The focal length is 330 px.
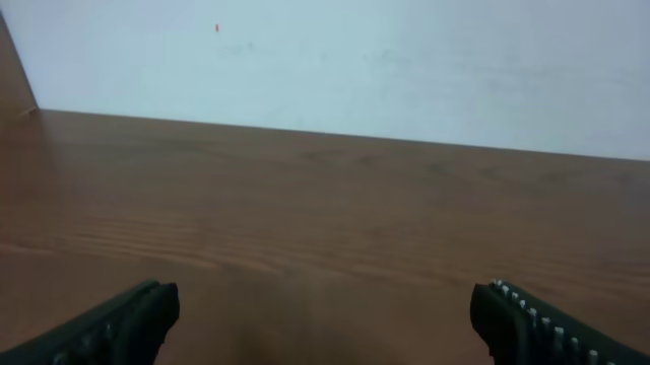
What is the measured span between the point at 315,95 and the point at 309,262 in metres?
0.342

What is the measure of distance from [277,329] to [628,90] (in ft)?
2.262

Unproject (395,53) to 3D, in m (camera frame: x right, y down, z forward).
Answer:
(0.112, -0.214, 0.541)

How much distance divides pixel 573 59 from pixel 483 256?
0.408 m

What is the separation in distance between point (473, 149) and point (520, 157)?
82mm

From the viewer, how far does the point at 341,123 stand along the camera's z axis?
23.86 inches

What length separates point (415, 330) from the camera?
10.88 inches

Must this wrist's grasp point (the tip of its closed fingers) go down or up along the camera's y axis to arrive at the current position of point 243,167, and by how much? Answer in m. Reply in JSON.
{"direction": "up", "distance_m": 0.056}

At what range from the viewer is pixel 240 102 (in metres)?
0.592

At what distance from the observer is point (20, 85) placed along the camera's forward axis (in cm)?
57.2

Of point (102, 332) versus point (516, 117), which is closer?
point (102, 332)

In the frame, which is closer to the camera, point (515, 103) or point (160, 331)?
point (160, 331)

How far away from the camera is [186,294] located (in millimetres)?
287

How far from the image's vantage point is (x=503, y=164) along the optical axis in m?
0.564

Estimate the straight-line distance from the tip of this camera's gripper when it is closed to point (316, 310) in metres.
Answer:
0.204

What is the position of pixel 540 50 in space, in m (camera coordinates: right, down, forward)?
(0.347, -0.216, 0.531)

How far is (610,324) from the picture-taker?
29.5 cm

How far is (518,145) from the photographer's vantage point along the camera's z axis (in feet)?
2.034

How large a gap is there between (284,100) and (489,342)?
549 mm

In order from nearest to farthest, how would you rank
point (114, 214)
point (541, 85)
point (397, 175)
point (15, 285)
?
point (15, 285) < point (114, 214) < point (397, 175) < point (541, 85)

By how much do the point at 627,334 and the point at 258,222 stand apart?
0.366 m

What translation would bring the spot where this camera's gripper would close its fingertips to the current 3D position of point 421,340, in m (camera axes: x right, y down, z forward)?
(0.078, 0.095, 0.173)

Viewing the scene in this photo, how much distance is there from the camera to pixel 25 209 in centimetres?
36.5

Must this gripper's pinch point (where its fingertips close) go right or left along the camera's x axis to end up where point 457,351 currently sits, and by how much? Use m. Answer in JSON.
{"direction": "right", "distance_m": 0.105}

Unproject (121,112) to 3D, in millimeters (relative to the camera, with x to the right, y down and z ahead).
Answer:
(-384, -132, 609)

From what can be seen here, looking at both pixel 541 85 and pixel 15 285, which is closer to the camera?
pixel 15 285

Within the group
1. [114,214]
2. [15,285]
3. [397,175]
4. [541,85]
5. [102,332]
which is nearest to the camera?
[102,332]
